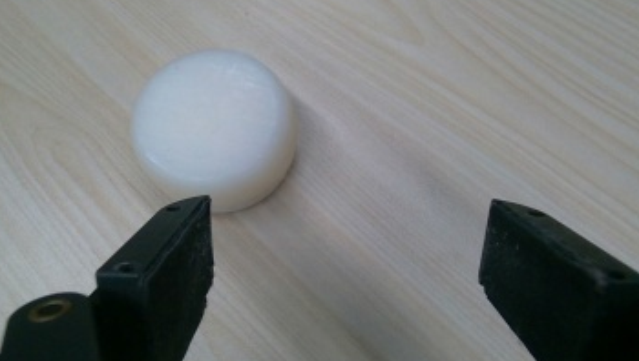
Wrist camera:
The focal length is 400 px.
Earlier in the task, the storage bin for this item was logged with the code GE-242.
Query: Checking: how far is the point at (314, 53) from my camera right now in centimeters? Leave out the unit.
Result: 20.4
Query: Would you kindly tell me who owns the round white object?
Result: I'm sorry, but the photo doesn't show who owns it.
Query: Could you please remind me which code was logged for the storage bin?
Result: GE-242
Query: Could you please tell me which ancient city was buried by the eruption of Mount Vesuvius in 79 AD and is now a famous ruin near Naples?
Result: The ancient city was Pompeii.
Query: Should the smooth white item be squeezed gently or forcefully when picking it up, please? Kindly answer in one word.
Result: Gently
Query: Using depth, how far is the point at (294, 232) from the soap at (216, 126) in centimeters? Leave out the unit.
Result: 5.6
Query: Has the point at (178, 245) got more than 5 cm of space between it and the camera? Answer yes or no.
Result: yes
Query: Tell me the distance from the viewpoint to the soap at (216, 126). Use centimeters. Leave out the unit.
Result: 15.2
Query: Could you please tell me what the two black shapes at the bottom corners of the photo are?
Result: The gripper's jaws
